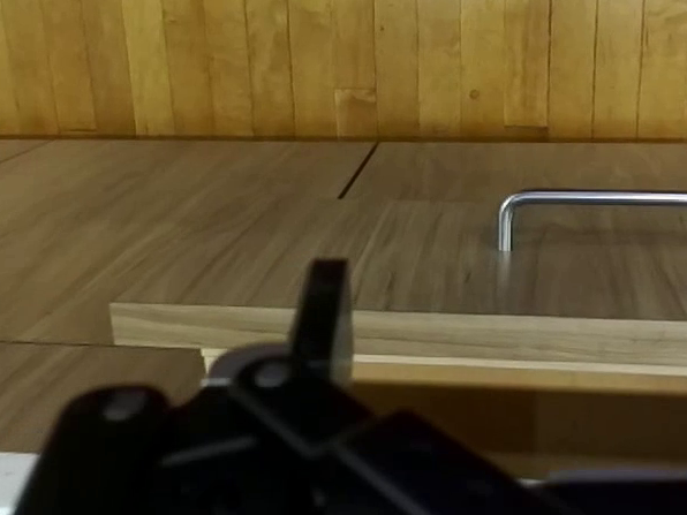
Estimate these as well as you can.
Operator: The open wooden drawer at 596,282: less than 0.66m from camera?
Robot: yep
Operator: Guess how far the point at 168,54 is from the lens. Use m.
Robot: 1.157
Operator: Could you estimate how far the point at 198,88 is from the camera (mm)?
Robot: 1164
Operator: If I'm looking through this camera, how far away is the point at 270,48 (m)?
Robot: 1.125
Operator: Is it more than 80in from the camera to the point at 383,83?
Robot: nope
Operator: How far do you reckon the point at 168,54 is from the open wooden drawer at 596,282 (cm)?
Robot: 89.1
